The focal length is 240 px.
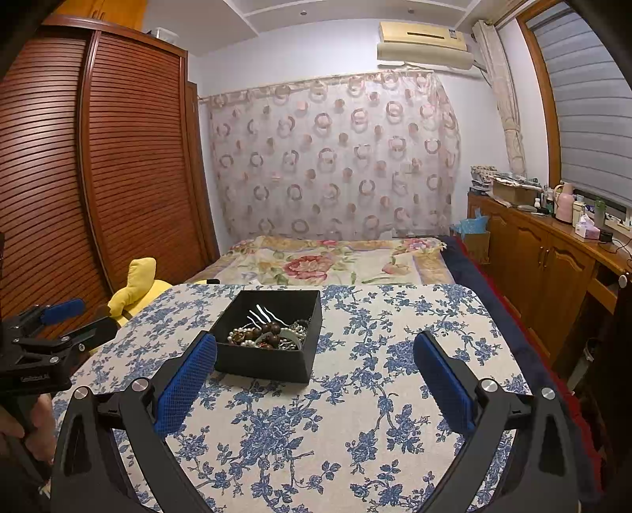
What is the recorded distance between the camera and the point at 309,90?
1749 mm

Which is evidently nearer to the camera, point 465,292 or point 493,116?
point 465,292

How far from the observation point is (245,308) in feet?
1.235

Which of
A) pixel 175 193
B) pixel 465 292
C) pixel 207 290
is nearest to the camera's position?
pixel 465 292

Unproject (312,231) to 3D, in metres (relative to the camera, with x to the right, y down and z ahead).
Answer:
(-0.024, -0.330, 2.285)

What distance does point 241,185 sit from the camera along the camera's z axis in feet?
7.187

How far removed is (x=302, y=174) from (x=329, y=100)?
740 millimetres

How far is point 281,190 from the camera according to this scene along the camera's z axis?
2.161m

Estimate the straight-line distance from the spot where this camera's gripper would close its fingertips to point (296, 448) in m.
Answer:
0.152

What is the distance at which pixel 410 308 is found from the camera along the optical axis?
0.379m

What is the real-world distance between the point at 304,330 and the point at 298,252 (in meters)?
1.135

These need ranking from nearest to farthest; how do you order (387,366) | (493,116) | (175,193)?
(387,366), (175,193), (493,116)

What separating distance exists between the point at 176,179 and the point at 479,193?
2288 millimetres

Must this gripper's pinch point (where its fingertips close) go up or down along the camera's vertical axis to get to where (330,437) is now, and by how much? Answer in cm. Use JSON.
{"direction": "down", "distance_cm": 13.2}

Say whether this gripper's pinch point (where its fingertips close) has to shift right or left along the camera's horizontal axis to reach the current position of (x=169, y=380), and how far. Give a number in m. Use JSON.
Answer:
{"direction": "left", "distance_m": 0.052}

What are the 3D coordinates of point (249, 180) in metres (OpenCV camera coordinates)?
(-0.617, -0.814, 2.160)

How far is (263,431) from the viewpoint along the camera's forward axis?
8.11 inches

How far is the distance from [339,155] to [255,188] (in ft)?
2.754

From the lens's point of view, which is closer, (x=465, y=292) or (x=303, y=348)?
(x=303, y=348)

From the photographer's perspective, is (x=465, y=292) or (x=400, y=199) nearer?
(x=465, y=292)

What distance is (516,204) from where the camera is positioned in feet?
3.887

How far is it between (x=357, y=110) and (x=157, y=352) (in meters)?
2.172

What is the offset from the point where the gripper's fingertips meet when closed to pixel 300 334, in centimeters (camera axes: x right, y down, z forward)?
(-2.0, 5.7, 19.9)

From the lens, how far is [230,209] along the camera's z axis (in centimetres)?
230.6

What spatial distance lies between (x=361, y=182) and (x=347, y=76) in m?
1.008

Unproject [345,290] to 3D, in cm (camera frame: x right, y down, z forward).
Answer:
(5.8, 4.5, 45.5)

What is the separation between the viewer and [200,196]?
54.79 inches
